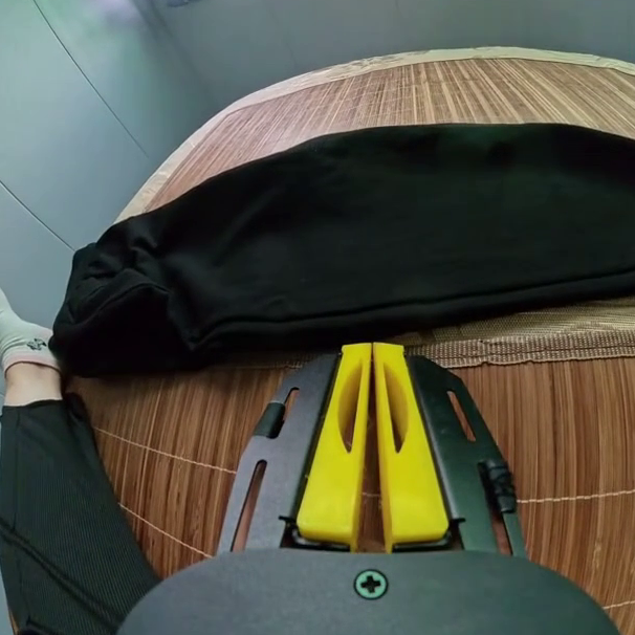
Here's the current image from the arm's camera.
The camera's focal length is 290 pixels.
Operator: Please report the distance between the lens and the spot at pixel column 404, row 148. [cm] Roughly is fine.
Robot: 27 cm
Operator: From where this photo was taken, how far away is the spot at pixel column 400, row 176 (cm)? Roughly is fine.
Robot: 27 cm
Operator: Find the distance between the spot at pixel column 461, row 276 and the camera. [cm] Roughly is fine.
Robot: 19 cm
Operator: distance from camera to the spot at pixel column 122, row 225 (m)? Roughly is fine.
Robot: 0.41 m
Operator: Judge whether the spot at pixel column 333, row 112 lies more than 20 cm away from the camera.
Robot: Yes
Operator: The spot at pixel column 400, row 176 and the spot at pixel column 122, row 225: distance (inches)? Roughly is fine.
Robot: 16 in
